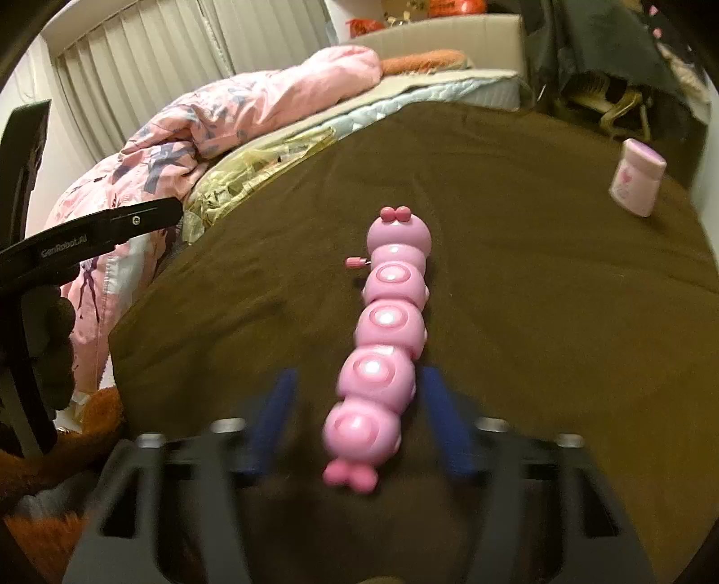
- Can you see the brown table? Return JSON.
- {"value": true}
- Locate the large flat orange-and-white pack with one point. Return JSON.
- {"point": null}
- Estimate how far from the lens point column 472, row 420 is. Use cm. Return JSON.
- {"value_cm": 7.7}
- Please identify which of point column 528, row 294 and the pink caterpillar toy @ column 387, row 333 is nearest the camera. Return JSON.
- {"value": "pink caterpillar toy @ column 387, row 333"}
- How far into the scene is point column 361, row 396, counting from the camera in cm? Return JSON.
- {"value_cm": 10.5}
